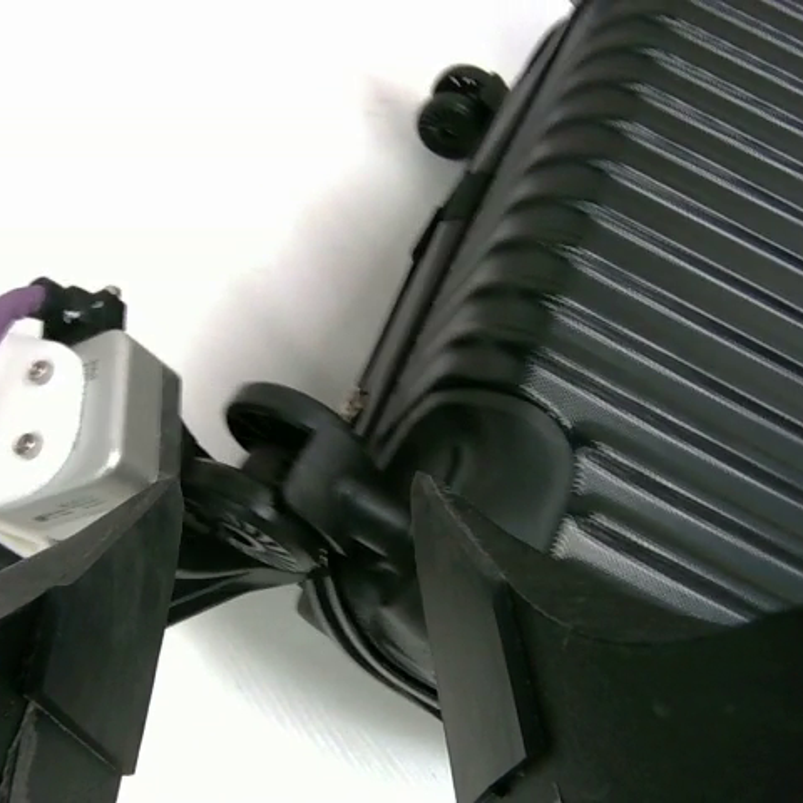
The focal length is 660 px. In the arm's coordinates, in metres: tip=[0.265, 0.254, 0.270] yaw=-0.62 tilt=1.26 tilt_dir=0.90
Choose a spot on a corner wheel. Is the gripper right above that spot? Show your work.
Corner wheel: at (342, 494)
Where the gripper would land: (248, 600)
Offset right in the picture ≈ 0.020 m
Offset up in the picture ≈ 0.013 m
Picture right, in the arm's axes = (cos(yaw), sin(yaw)) = (cos(-0.62), sin(-0.62)) = (0.814, -0.581)
Picture up, in the arm's axes = (-sin(yaw), cos(yaw)) = (0.581, 0.814)
Move = offset right · picture right + offset up · picture up = 0.020 · (0.814, -0.581) + 0.013 · (0.581, 0.814) = (0.024, -0.001) m
Target = tip + move = (0.265, 0.254) + (0.024, -0.001) = (0.289, 0.253) m
Length of the move = √(0.024² + (-0.001)²) = 0.024 m
Lined up (within 0.02 m)? 0.024 ≥ 0.02, so no
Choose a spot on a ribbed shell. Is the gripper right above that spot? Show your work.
Ribbed shell: at (685, 285)
Where the gripper would land: (248, 600)
Offset right in the picture ≈ 0.141 m
Offset up in the picture ≈ 0.087 m
Picture right, in the arm's axes = (cos(yaw), sin(yaw)) = (cos(-0.62), sin(-0.62)) = (0.814, -0.581)
Picture up, in the arm's axes = (-sin(yaw), cos(yaw)) = (0.581, 0.814)
Move = offset right · picture right + offset up · picture up = 0.141 · (0.814, -0.581) + 0.087 · (0.581, 0.814) = (0.165, -0.011) m
Target = tip + move = (0.265, 0.254) + (0.165, -0.011) = (0.430, 0.243) m
Length of the move = √(0.165² + (-0.011)²) = 0.165 m
Lined up (within 0.02 m)? 0.165 ≥ 0.02, so no
